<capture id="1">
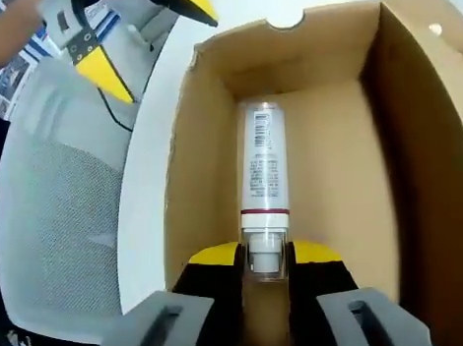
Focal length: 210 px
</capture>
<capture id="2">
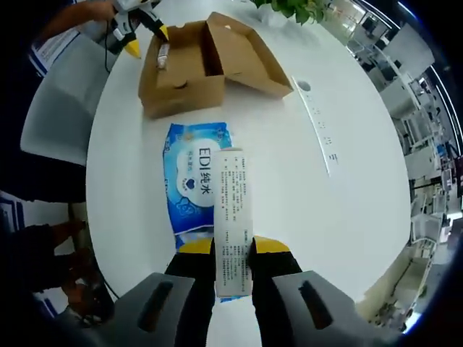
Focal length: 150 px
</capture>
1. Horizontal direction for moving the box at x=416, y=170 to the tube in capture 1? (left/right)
left
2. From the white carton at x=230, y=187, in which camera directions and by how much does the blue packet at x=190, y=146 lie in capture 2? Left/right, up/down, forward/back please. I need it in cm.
6.7cm left; 5.3cm up; 13.3cm forward
